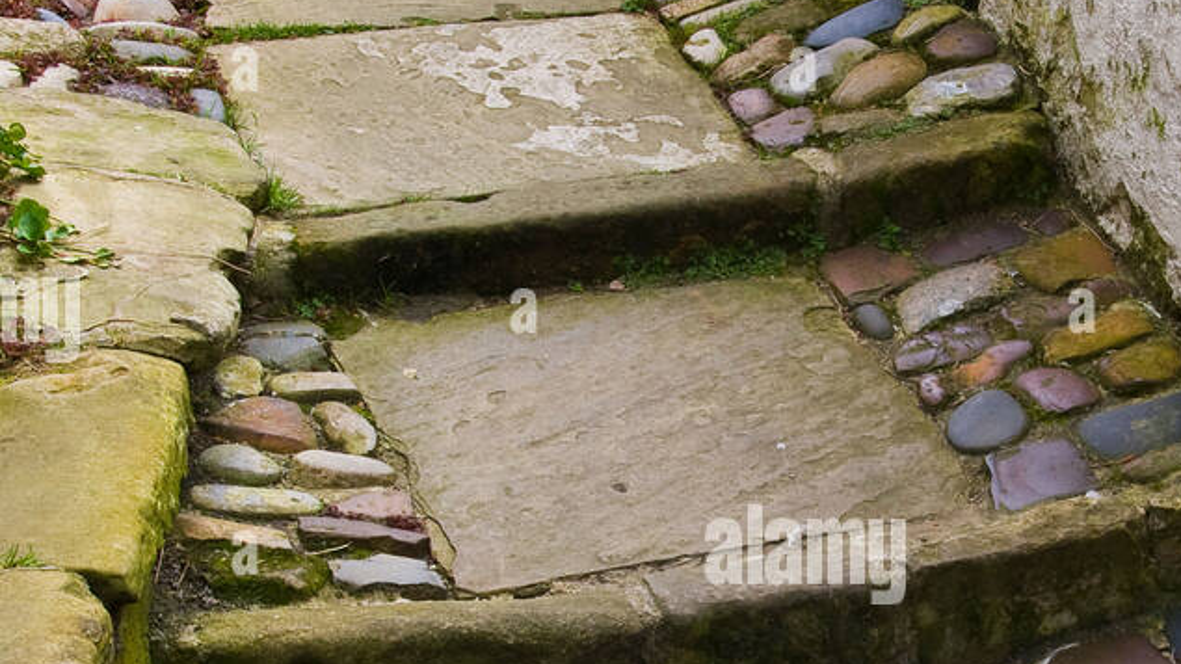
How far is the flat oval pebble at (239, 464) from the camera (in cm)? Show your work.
Endpoints: (196, 463), (284, 469)
Real size ≈ 13.6 cm
Apparent size = √((284 − 196)² + (469 − 463)²) = 88 px
Focal length ≈ 2520 px
Distance from the camera = focal length × real size ÷ apparent size = 2520 × 13.6 ÷ 88 = 389.5 cm
